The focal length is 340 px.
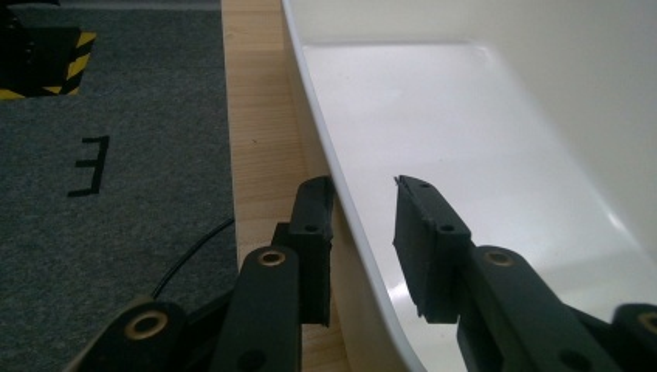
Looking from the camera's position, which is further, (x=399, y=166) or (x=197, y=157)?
(x=197, y=157)

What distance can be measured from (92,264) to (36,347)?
0.176 m

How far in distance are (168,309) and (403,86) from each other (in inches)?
9.12

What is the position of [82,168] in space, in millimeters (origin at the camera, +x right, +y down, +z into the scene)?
(-658, -48, 890)

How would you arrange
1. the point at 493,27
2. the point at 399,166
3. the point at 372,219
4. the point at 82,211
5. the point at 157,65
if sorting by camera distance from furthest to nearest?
the point at 157,65, the point at 82,211, the point at 493,27, the point at 399,166, the point at 372,219

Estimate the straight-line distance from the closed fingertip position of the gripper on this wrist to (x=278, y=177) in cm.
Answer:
9.5

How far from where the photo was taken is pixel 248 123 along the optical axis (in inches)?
8.70

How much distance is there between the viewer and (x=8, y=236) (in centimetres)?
77.0

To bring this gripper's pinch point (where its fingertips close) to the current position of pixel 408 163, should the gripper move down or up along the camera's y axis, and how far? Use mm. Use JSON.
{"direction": "up", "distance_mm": 22}

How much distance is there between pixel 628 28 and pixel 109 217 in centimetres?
96.6

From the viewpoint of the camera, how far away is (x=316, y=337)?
0.492ft

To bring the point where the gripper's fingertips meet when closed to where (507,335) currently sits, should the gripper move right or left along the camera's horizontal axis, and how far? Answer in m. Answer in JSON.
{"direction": "right", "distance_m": 0.019}

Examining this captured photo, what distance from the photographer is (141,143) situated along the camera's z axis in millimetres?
956

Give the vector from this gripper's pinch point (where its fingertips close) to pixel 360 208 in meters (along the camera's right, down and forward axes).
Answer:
(0.008, 0.005, 0.080)

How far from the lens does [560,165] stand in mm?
221

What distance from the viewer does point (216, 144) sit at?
983 mm

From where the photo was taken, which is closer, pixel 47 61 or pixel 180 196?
pixel 180 196

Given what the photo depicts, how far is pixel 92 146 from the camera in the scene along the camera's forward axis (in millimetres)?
930

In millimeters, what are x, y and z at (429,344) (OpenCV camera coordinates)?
(46, 73, 153)

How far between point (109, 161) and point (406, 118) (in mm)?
940

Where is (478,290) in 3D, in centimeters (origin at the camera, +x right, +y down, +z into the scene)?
(2.9, 2.1, 6.6)

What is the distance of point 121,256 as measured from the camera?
2.537 feet

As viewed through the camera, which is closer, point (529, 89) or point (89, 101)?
point (529, 89)

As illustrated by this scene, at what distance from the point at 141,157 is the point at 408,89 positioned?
35.15 inches

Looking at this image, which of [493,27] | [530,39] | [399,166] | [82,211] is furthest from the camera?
[82,211]

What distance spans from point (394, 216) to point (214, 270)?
686mm

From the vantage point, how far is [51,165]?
2.900 feet
